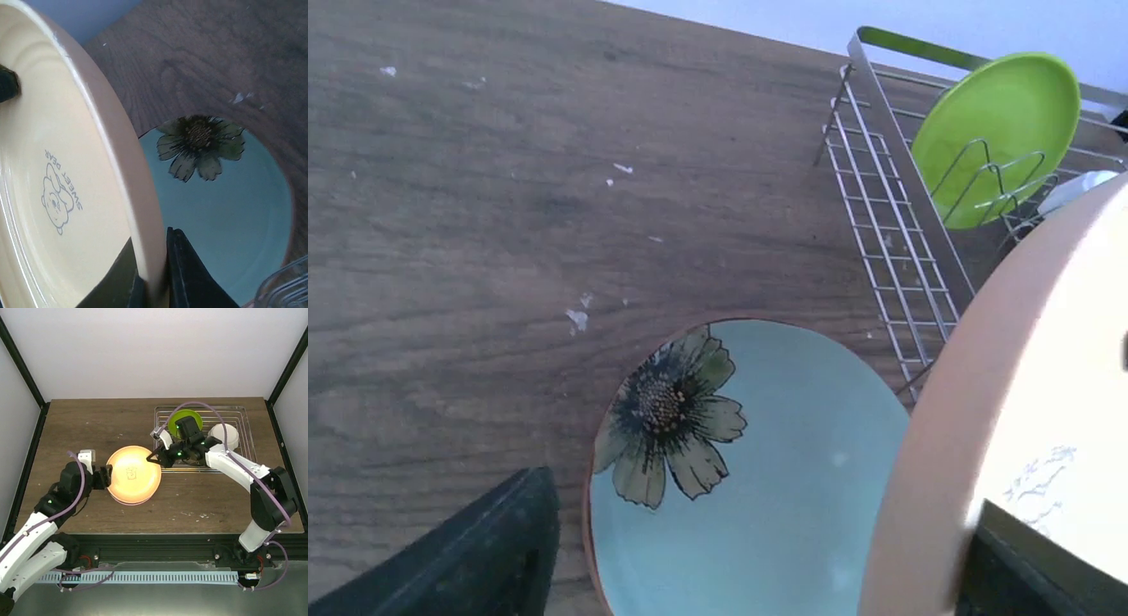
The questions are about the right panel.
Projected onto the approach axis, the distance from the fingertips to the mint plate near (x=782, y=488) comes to 134 millimetres.
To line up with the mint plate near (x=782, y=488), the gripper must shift right.
